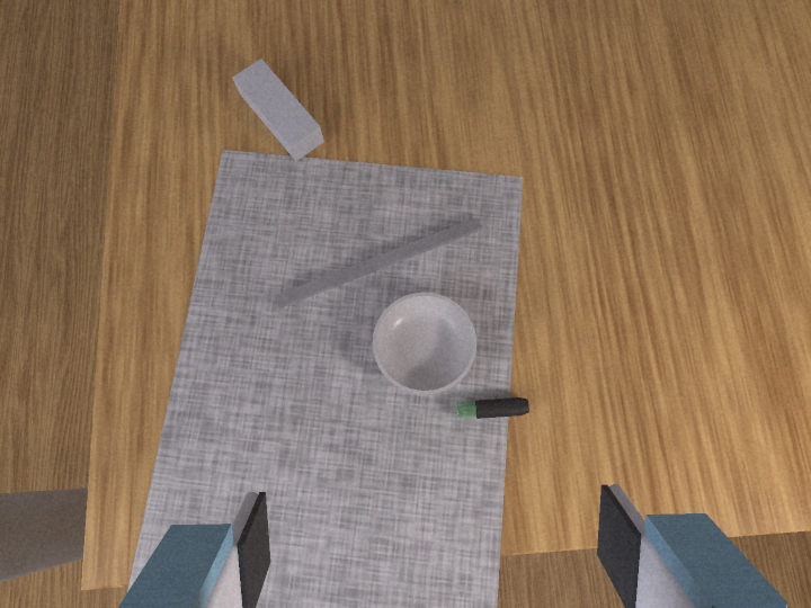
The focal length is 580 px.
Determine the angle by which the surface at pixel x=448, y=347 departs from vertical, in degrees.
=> 85
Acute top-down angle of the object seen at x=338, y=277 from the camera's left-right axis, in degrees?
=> 22
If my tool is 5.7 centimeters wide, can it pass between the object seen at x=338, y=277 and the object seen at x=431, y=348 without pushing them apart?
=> No.
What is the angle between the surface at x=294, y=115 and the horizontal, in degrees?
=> 0
